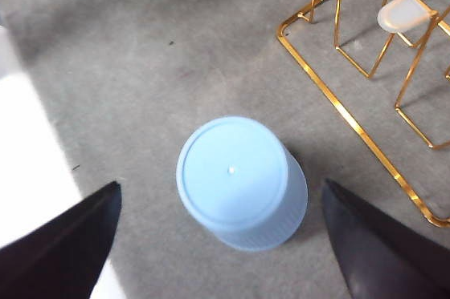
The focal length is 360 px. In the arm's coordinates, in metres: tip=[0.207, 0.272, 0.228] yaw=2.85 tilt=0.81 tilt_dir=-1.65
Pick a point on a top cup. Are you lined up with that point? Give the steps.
Top cup: pixel (241, 179)
Where the gripper would land if it went straight down: (247, 213)
Gap right in the picture ≈ -0.002 m
Gap up in the picture ≈ 0.016 m
Picture right, in the arm's axes = (cos(yaw), sin(yaw)) = (cos(2.85), sin(2.85)) = (-0.958, 0.287)
Picture up, in the arm's axes = (-sin(yaw), cos(yaw)) = (-0.287, -0.958)
Move = gap right * picture right + gap up * picture up = -0.002 * (-0.958, 0.287) + 0.016 * (-0.287, -0.958) = (-0.003, -0.016) m
Goal = tip + move = (0.207, 0.272) + (-0.003, -0.016) = (0.204, 0.256) m
Distance to move = sqrt((-0.003)^2 + (-0.016)^2) = 0.016 m
Lined up (within 0.02 m)? 0.016 < 0.02, so yes
